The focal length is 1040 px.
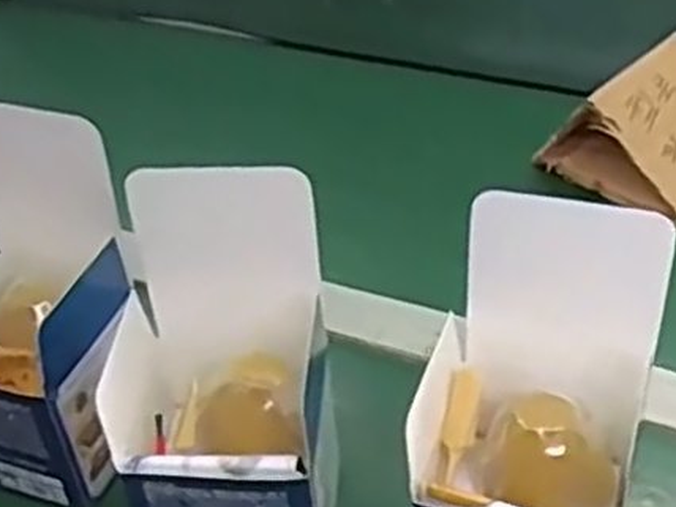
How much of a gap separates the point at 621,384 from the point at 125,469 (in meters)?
0.21

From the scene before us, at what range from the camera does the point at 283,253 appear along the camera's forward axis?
454 mm

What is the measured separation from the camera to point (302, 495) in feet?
1.43

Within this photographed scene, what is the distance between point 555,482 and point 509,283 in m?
0.09

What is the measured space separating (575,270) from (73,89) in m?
0.74

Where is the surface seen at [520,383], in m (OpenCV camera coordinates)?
(0.080, 0.057, 0.451)

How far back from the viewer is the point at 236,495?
0.43 metres

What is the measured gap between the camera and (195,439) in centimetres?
47.3

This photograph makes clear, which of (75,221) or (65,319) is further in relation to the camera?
(75,221)

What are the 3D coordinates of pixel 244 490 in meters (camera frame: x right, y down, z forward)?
(-0.039, 0.099, 0.434)

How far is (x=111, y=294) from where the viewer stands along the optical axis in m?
0.50

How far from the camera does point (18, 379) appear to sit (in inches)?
18.95

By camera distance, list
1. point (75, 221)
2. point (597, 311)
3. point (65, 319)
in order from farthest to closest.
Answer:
1. point (75, 221)
2. point (65, 319)
3. point (597, 311)

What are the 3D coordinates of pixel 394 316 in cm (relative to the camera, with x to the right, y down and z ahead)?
(3.4, 3.8, 62.5)

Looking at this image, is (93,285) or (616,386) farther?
(93,285)

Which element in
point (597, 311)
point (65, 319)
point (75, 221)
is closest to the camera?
point (597, 311)

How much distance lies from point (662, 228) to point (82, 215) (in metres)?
0.28

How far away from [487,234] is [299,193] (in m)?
0.08

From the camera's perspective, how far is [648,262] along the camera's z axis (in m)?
0.41

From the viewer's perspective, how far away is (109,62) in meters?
1.06

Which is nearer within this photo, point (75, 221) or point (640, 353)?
point (640, 353)

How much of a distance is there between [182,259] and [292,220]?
6.2cm

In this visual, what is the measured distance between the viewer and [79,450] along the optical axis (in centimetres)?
50.9
